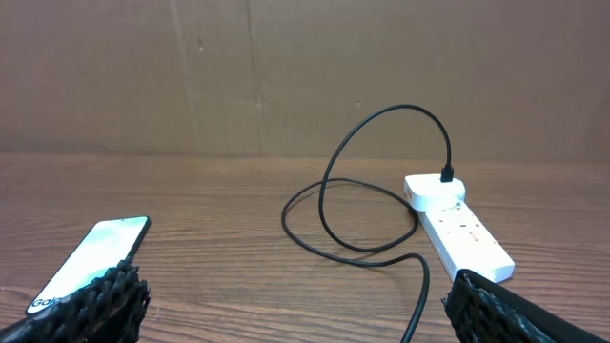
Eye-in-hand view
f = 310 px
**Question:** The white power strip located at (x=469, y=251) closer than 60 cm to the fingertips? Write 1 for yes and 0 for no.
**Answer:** 1

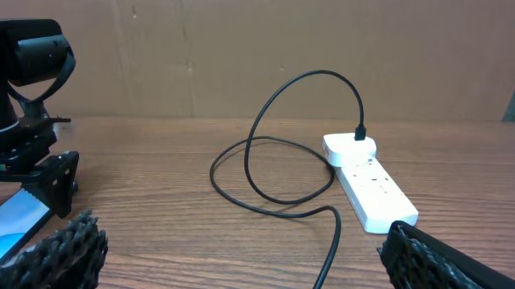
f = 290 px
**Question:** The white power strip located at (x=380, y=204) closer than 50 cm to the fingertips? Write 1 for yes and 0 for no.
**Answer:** 1

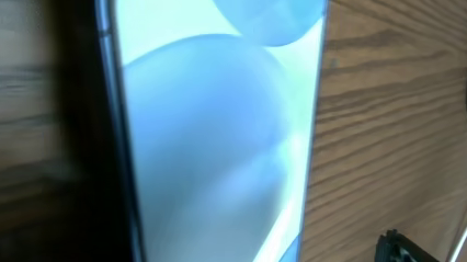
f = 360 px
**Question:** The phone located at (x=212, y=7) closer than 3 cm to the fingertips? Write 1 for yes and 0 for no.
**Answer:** 0

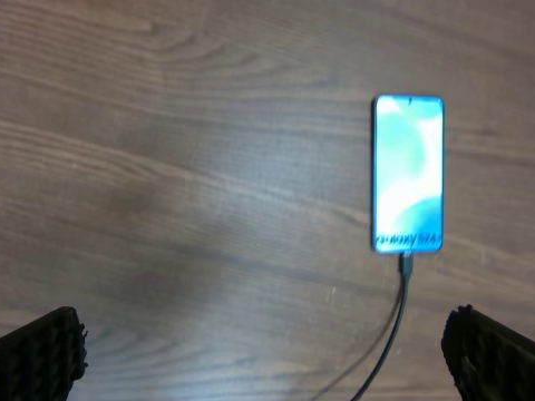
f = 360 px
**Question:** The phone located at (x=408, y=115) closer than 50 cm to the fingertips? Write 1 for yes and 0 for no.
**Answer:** 1

